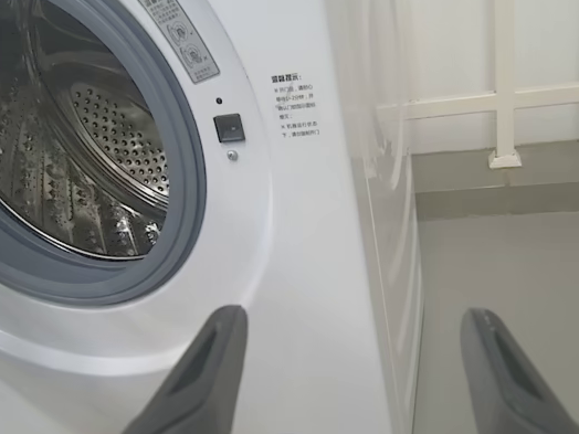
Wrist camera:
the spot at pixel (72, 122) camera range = 32 inches.
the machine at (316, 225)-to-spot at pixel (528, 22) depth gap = 26 inches.
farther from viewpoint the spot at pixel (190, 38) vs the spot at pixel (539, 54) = The spot at pixel (539, 54).
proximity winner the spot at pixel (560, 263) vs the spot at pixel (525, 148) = The spot at pixel (560, 263).
